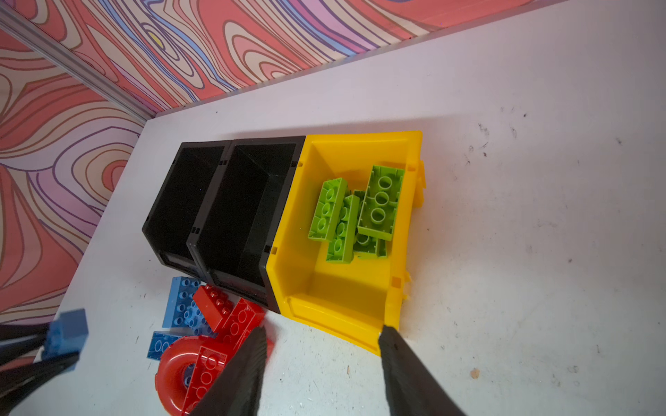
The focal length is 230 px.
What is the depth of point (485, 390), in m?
0.19
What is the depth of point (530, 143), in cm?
24.1
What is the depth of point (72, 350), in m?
0.25
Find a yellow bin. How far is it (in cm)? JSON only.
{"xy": [345, 299], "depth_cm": 25.7}
